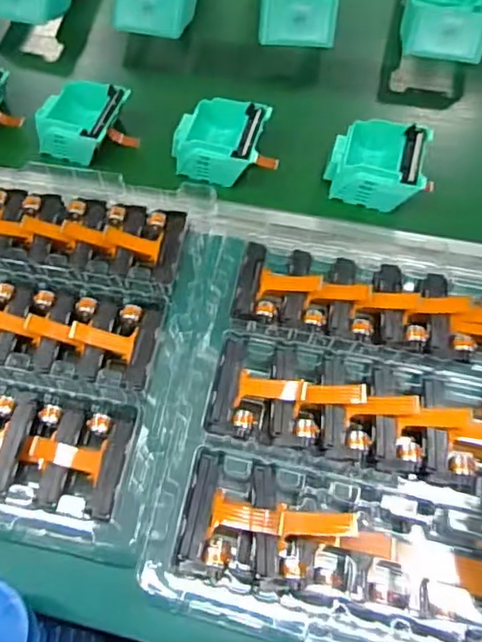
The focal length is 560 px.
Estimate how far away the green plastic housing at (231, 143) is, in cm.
51.5
